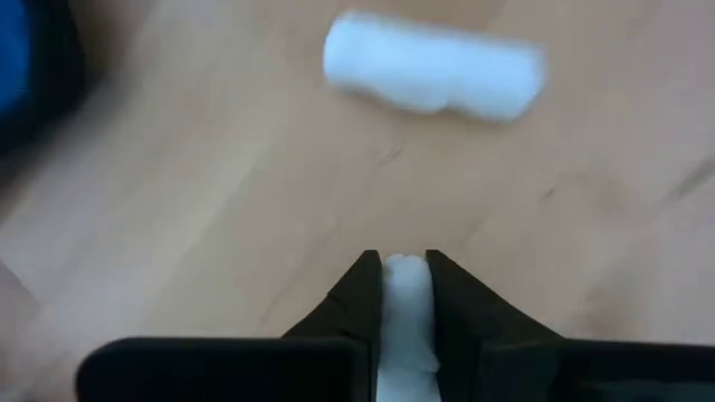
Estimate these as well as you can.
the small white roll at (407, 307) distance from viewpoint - 8.6 cm
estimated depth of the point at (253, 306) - 15.8 cm
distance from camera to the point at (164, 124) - 17.0 cm
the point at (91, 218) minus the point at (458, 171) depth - 2.6 cm
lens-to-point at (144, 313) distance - 16.7 cm
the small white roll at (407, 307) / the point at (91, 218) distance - 16.8 cm
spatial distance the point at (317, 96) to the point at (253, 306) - 9.6 cm
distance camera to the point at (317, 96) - 15.9 cm
